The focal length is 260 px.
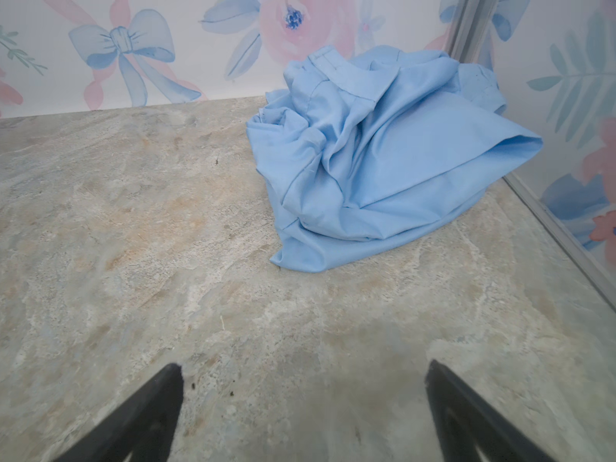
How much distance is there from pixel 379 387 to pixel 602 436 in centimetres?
12.0

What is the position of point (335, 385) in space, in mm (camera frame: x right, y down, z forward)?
(17, 91, 163)

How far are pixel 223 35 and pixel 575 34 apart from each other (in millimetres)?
424

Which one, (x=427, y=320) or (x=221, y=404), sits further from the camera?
(x=427, y=320)

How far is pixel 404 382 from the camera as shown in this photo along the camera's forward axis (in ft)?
0.53

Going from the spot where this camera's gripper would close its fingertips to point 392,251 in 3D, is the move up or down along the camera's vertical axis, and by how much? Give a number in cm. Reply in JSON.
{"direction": "up", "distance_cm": 3.3}

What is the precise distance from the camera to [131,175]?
0.986 feet

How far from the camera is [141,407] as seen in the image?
72 millimetres

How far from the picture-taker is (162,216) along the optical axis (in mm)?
259

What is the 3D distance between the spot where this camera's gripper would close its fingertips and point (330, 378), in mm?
82

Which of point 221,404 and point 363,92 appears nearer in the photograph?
point 221,404

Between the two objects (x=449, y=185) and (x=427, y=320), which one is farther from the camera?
(x=449, y=185)

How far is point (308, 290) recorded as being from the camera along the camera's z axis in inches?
8.00

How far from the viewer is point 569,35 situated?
269 mm

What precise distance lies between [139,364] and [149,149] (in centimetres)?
25.7

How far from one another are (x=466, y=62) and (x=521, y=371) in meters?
0.43

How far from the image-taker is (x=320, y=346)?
178 millimetres

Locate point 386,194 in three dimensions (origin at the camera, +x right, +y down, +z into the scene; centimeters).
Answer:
(6.7, -2.9, 22.3)

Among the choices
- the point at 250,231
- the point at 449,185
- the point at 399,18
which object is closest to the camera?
the point at 449,185

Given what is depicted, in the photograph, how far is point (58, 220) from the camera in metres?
0.26

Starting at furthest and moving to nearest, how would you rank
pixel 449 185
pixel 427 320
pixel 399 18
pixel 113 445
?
pixel 399 18, pixel 449 185, pixel 427 320, pixel 113 445

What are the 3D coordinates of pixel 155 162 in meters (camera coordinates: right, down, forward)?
(-0.187, -0.079, 0.316)

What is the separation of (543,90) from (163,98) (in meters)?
0.54

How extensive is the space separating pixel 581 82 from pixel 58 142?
0.63 meters

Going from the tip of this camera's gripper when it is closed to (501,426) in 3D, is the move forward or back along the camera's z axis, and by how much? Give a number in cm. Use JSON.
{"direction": "back", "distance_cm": 3.1}

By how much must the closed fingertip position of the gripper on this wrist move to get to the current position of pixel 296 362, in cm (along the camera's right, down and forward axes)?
(-0.6, 3.1, 7.8)

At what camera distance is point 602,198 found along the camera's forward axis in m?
0.26
